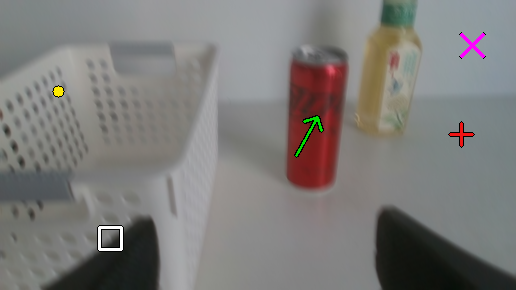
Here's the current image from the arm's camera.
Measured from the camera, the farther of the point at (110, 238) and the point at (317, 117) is the point at (317, 117).
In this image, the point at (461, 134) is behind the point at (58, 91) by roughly 11.5cm.
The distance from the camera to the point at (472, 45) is 58.9cm.
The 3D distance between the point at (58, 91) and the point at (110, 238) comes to 25.3cm.
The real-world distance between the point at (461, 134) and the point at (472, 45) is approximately 17.3cm.
